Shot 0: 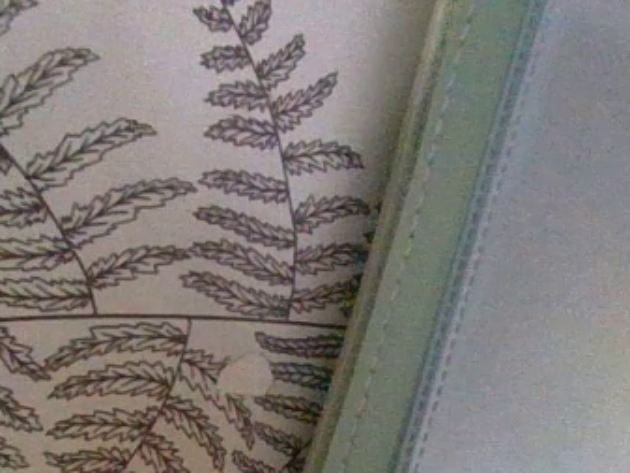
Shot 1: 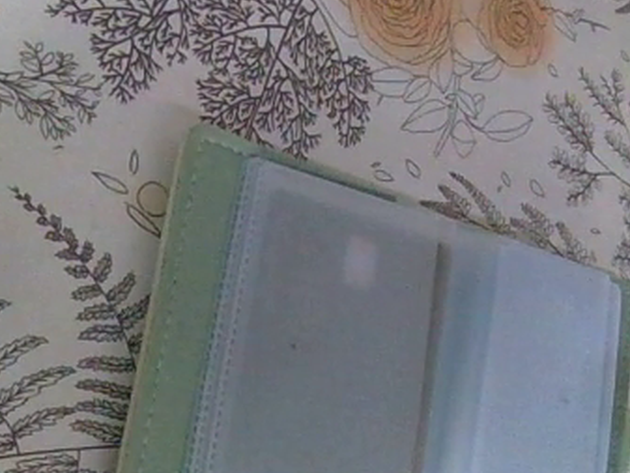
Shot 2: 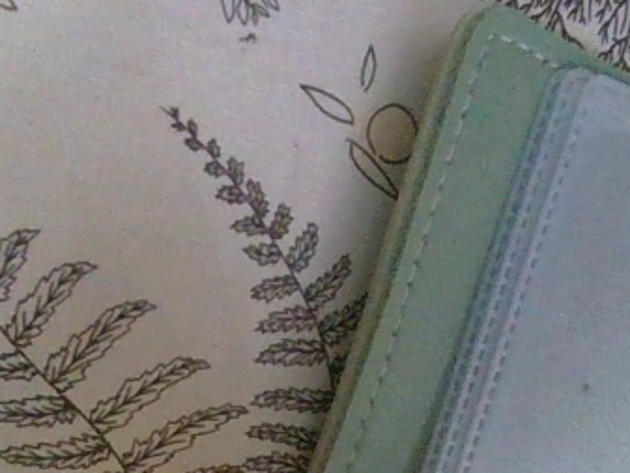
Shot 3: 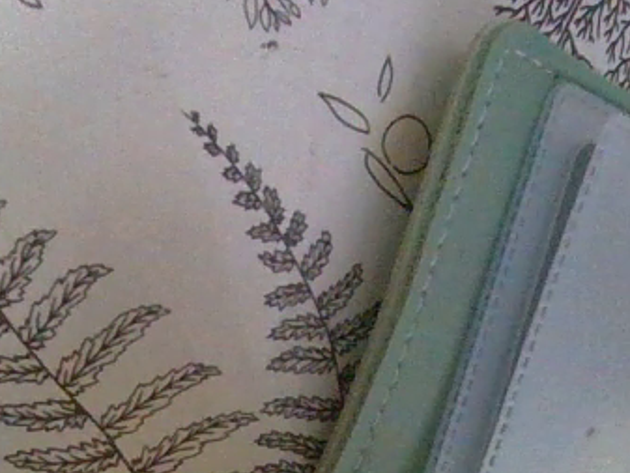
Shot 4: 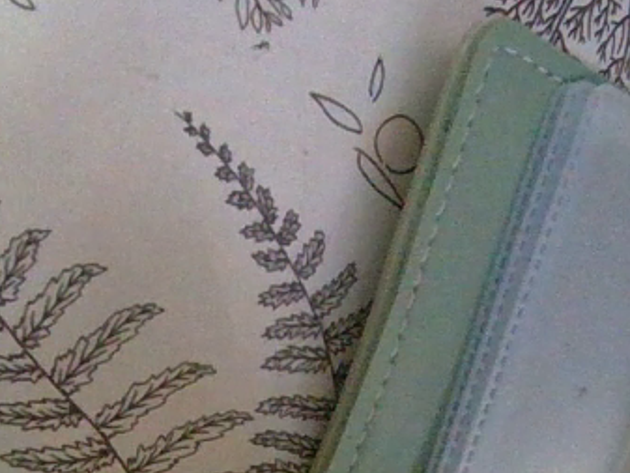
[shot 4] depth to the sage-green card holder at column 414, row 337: 9.1 centimetres
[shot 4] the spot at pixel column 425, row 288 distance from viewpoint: 9.1 centimetres
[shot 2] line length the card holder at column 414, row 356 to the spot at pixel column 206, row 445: 2.8 centimetres
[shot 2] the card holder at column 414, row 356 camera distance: 9.2 centimetres
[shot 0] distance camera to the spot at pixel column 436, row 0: 9.9 centimetres
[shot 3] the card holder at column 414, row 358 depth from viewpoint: 9.0 centimetres
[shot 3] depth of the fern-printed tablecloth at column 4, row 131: 7.1 centimetres
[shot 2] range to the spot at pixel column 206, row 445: 8.6 centimetres
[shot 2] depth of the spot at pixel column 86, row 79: 7.6 centimetres
